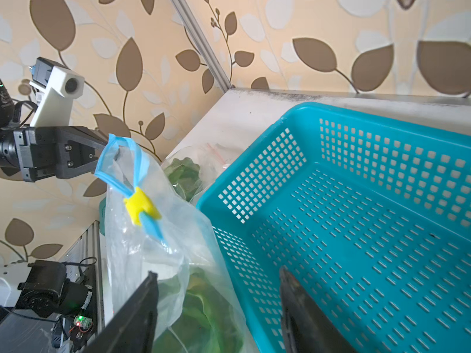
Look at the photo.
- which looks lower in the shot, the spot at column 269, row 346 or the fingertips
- The spot at column 269, row 346
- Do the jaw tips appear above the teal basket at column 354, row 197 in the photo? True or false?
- False
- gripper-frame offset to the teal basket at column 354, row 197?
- Right 21.3 cm; down 8.0 cm; forward 19.6 cm
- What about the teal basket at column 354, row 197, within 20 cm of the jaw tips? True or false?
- False
